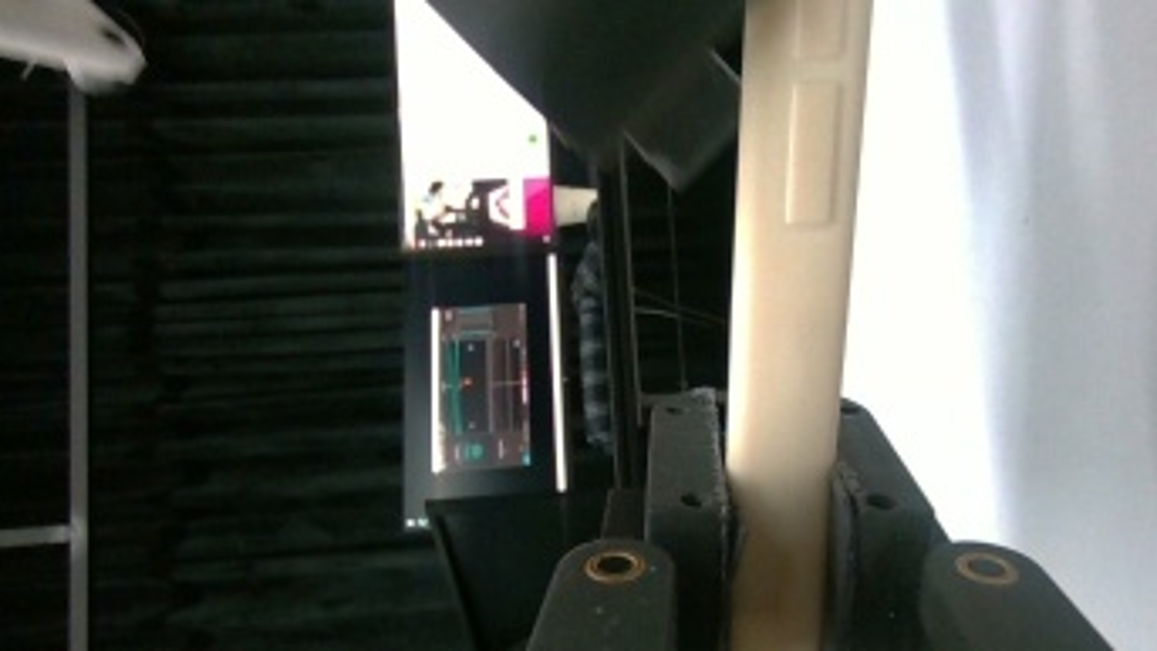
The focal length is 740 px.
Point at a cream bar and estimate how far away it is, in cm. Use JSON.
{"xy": [794, 254], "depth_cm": 8.2}
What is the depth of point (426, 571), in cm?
181.1
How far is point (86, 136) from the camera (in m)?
1.91
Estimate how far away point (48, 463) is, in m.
1.81
